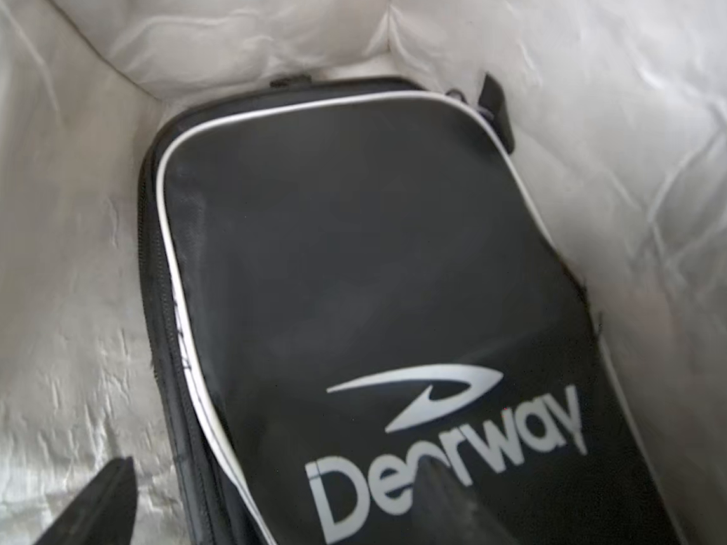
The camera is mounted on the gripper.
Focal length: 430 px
- the spot at (631, 5) camera range: 0.14 m
- lens-to-spot at (290, 229) distance: 0.17 m
- the spot at (677, 123) z distance from camera: 0.15 m
- the spot at (441, 488) camera range: 0.09 m
